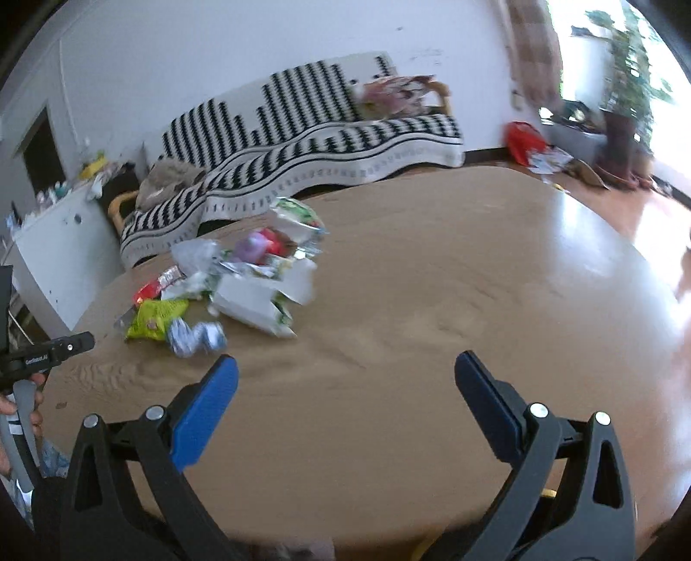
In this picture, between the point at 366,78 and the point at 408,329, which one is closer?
the point at 408,329

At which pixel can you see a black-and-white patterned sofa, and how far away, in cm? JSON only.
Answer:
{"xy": [302, 142], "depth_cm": 99.2}

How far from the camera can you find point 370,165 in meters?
0.947

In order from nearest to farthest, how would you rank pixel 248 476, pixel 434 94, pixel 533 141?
1. pixel 248 476
2. pixel 434 94
3. pixel 533 141

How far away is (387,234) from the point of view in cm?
35.4

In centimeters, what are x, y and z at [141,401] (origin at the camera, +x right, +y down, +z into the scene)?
(-24.1, 13.9, 21.7)

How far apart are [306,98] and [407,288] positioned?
4.697ft

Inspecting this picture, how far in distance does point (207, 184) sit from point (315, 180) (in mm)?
460

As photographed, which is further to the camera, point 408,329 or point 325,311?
point 325,311

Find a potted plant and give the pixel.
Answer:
[622,103]

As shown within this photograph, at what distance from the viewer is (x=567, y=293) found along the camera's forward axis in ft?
0.660

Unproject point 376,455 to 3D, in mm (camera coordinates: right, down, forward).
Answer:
(20, 116, 150)

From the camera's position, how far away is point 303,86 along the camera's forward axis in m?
1.185

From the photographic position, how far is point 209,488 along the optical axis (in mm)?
141

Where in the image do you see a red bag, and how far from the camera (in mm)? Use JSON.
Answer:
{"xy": [525, 140], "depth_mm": 1521}

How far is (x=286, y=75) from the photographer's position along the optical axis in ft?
3.787

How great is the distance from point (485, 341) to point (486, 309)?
0.037 metres

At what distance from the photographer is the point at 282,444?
169 millimetres

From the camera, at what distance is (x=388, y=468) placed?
142mm

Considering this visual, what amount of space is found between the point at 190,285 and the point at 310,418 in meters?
0.254
